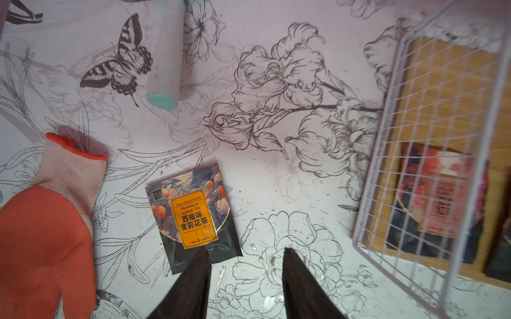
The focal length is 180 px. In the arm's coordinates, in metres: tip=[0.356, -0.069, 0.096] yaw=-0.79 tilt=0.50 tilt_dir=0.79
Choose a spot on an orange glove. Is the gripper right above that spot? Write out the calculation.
Orange glove: at (41, 235)
Where the gripper would land: (248, 211)
Error right in the image ≈ -0.209 m
Error up in the image ≈ -0.021 m
Image right, in the arm's axes = (cos(yaw), sin(yaw)) = (cos(-0.79), sin(-0.79)) = (0.704, -0.710)
Image up, in the arm's axes = (-sin(yaw), cos(yaw)) = (0.710, 0.704)
Move = error right · image right + error up · image up = -0.209 · (0.704, -0.710) + (-0.021) · (0.710, 0.704) = (-0.162, 0.134) m
Target = tip + move = (0.356, -0.069) + (-0.162, 0.134) = (0.194, 0.065) m
Length of the move = √((-0.162)² + 0.134²) = 0.210 m
Lined up (within 0.02 m)? 0.210 ≥ 0.02, so no
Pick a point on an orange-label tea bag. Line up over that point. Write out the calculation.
Orange-label tea bag: at (193, 217)
Where the gripper would land: (248, 211)
Error right in the image ≈ -0.054 m
Error up in the image ≈ -0.004 m
Image right, in the arm's axes = (cos(yaw), sin(yaw)) = (cos(-0.79), sin(-0.79)) = (0.704, -0.710)
Image up, in the arm's axes = (-sin(yaw), cos(yaw)) = (0.710, 0.704)
Move = error right · image right + error up · image up = -0.054 · (0.704, -0.710) + (-0.004) · (0.710, 0.704) = (-0.041, 0.036) m
Target = tip + move = (0.356, -0.069) + (-0.041, 0.036) = (0.315, -0.033) m
Length of the move = √((-0.041)² + 0.036²) = 0.055 m
Lined up before the move (within 0.02 m)? 0.055 ≥ 0.02, so no
